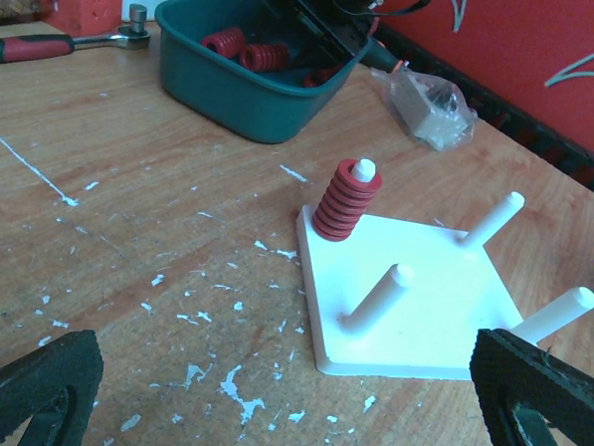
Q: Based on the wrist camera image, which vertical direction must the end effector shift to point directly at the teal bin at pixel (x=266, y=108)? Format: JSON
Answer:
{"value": "up"}
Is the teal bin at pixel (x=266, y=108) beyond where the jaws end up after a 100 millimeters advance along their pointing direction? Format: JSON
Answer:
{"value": true}
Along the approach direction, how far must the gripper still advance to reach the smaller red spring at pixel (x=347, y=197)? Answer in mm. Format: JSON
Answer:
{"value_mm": 154}
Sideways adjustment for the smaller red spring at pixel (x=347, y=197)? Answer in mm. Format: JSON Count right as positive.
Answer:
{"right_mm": 39}
